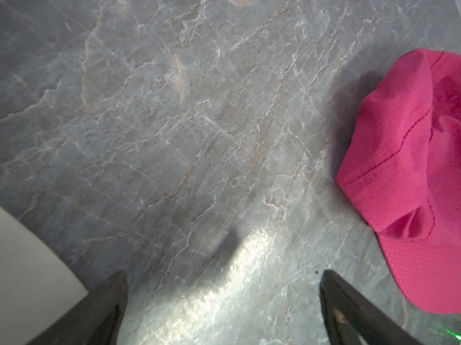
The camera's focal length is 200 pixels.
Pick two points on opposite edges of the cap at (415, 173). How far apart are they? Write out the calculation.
True size ≈ 21.7 cm
Endpoints: (415, 50), (415, 305)
Size in pixels = 305 − 50 = 255 px
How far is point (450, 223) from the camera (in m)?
0.163
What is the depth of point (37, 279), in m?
0.089
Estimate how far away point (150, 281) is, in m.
0.107
